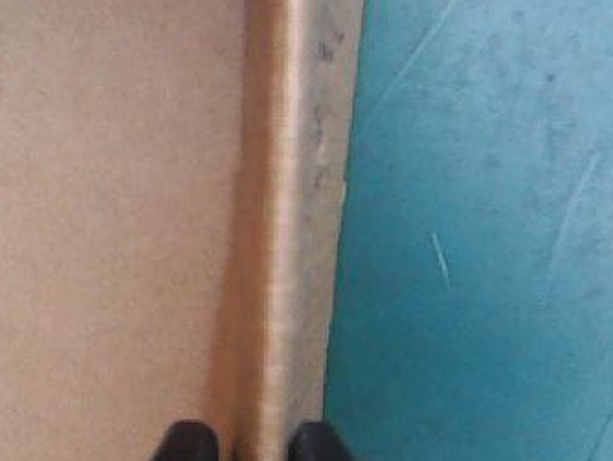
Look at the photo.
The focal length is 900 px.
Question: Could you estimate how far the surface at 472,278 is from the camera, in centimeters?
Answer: 19.4 centimeters

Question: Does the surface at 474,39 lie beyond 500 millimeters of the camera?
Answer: No

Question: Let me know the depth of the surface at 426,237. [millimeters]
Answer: 195 millimeters

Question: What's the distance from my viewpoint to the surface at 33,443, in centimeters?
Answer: 20.7 centimeters

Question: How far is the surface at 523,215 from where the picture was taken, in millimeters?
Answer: 192 millimeters

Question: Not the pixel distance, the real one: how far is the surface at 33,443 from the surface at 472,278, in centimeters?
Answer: 10.7 centimeters

